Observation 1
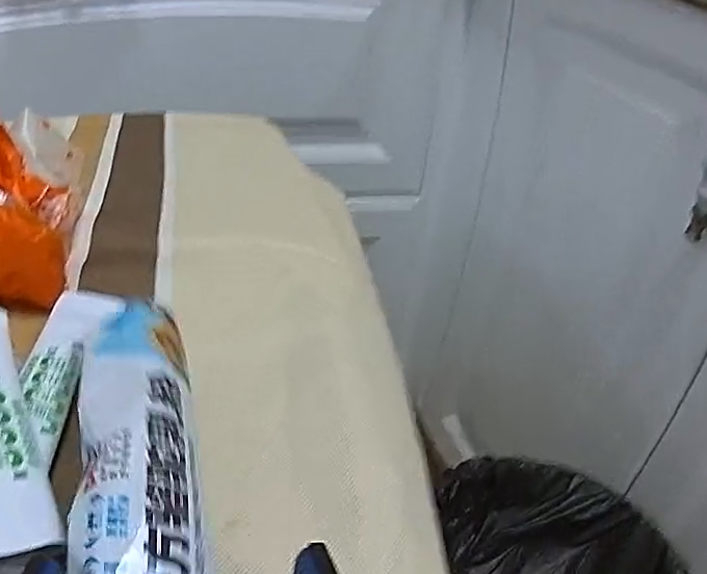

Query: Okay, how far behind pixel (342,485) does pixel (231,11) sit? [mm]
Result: About 415 mm.
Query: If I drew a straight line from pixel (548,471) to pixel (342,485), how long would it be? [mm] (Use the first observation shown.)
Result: About 399 mm.
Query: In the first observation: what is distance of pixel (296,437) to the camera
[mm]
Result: About 179 mm.
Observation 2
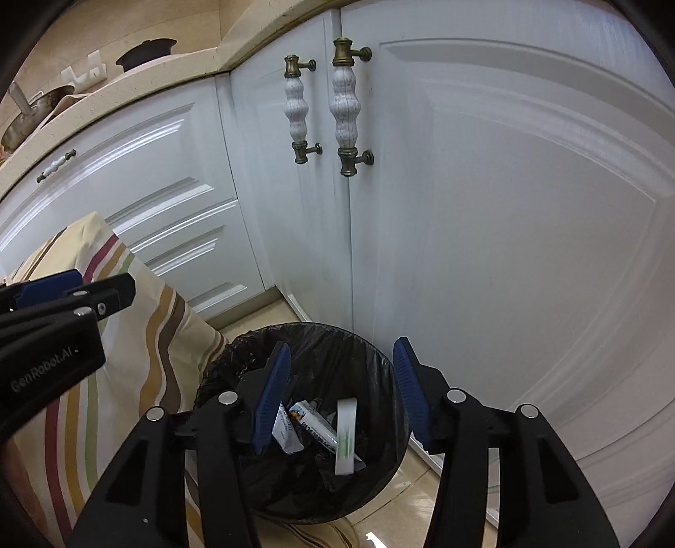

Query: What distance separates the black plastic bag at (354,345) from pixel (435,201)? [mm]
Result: About 233 mm.
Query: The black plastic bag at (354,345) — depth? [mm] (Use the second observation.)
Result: About 347 mm.
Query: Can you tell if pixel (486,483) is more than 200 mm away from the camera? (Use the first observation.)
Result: Yes.
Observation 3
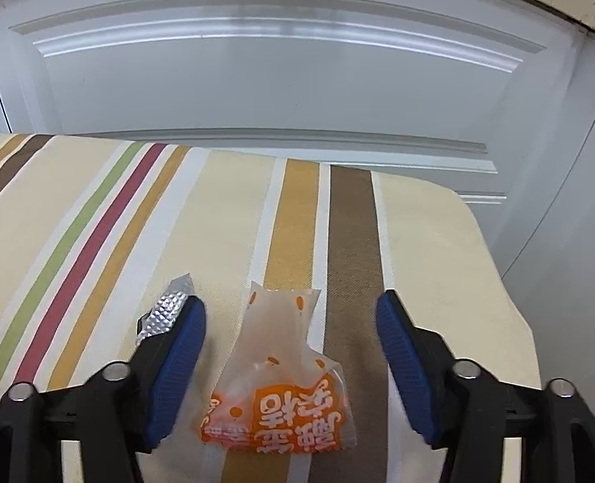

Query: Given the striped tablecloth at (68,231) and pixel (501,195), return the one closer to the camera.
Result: The striped tablecloth at (68,231).
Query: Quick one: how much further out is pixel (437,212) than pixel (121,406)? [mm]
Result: About 157 mm.
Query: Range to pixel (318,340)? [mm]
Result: About 157 mm.
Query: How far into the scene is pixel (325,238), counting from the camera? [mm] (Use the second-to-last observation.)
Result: About 346 mm.
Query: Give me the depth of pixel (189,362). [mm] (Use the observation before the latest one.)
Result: About 390 mm.
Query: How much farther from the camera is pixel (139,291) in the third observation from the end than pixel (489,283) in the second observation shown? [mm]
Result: 72 mm.
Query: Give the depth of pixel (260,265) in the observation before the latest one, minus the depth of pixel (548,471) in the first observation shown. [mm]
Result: 218 mm.
